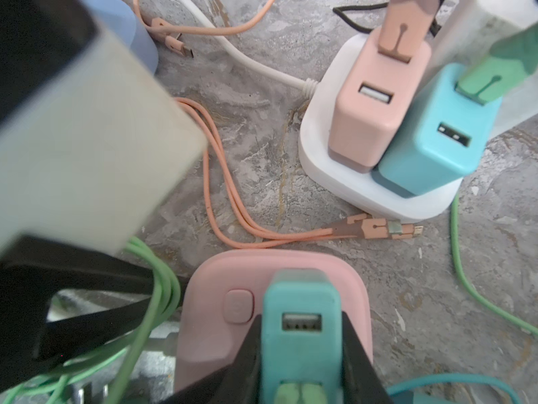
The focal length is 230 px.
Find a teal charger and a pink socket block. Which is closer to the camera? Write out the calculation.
Teal charger: at (303, 309), depth ≈ 6.9 cm
Pink socket block: at (233, 276), depth ≈ 11.8 cm
Compare the depths: 6.9 < 11.8
Closer: teal charger
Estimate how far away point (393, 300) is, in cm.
14.4
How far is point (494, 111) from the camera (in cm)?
8.5
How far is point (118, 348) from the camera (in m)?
0.110
